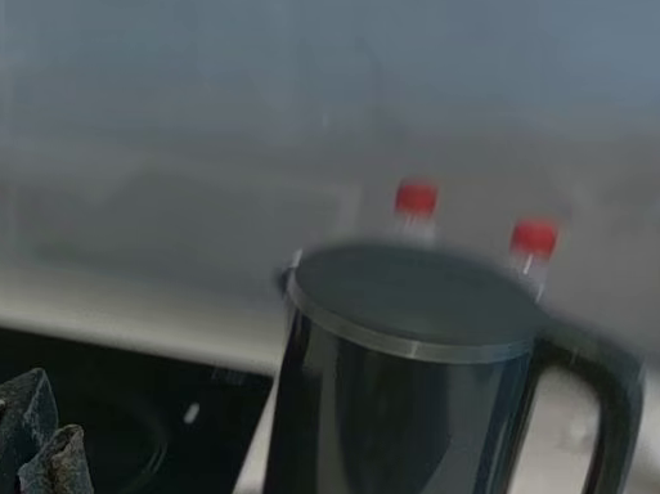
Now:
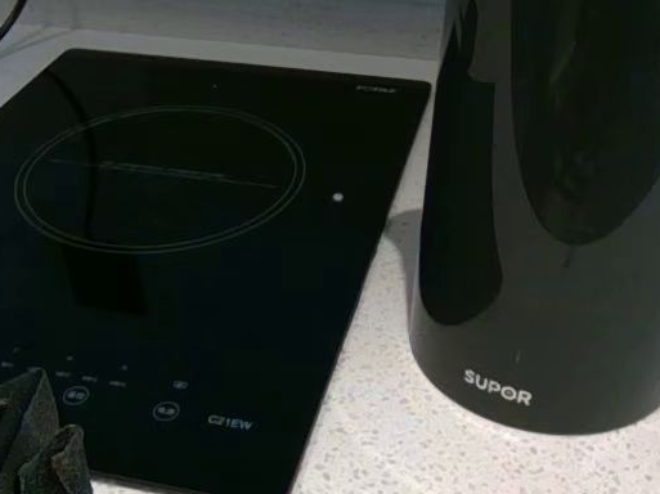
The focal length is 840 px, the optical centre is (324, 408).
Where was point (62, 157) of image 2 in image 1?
out of view
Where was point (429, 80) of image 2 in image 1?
[271, 375]
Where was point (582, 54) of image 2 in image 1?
[374, 420]
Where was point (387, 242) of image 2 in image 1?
out of view
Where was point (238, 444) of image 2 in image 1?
out of view
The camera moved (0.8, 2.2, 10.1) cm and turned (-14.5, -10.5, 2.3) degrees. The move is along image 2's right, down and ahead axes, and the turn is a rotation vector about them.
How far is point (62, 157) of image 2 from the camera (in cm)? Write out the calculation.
In image 1: out of view, so can't triangulate
Depth by eye ≈ 56.5 cm
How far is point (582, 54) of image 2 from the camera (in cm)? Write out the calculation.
In image 1: (374, 420)
Lens distortion: small
With the camera's turn undone = (374, 420) rotated by (14.5, 10.5, -2.3) degrees = (533, 195)
Shift in y = 195 - 54 = 141 px
Pixels from centre = 195 - 408 = -213 px
Depth = (focal length × move down - pixels from centre × move ahead) / shift = (840 × 2.2 - (-213) × 10.1) / 141 = (1848 - (-2151.3)) / 141 = 3999.3 / 141 = 28.4 cm
